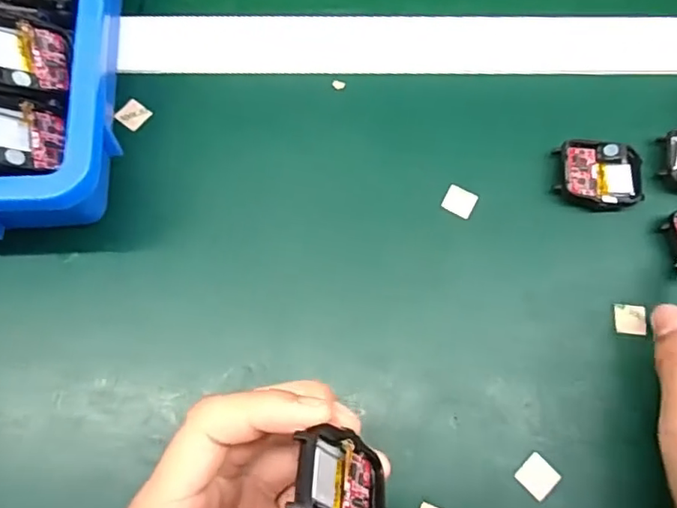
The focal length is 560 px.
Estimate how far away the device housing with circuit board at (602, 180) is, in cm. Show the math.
Edge pixels: (555, 175), (641, 175)
Actual span ≈ 4.7 cm
Span in pixels = 641 − 555 = 86 px
Depth = focal length × actual span / span in pixels = 560 × 4.7 / 86 = 30.6 cm
